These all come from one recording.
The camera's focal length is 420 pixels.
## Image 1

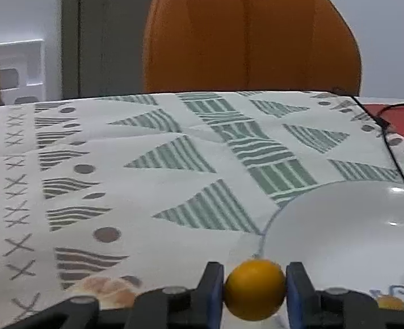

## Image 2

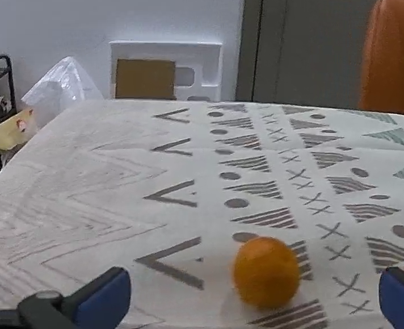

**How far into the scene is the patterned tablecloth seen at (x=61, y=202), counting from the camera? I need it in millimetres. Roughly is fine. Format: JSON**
{"answer_mm": 325}

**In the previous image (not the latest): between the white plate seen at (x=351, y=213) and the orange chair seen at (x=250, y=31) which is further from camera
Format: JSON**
{"answer": "orange chair"}

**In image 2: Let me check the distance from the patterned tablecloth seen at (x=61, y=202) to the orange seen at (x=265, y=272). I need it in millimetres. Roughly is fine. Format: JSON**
{"answer_mm": 180}

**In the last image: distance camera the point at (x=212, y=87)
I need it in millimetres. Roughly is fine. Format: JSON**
{"answer_mm": 1714}

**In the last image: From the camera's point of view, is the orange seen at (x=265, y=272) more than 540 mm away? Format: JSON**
{"answer": false}

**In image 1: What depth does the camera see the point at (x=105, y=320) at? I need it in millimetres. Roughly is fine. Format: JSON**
{"answer_mm": 95}

